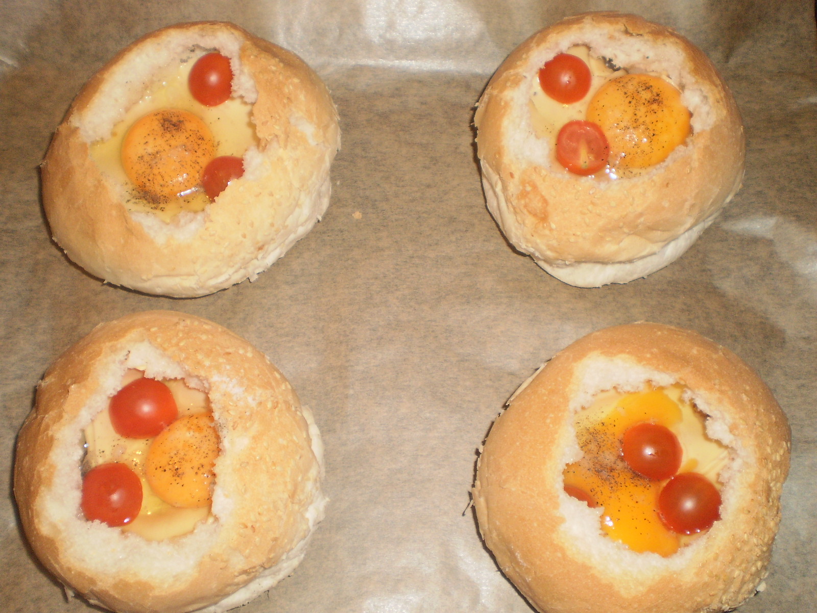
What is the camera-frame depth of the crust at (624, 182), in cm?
35.5
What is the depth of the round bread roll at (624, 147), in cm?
35.5
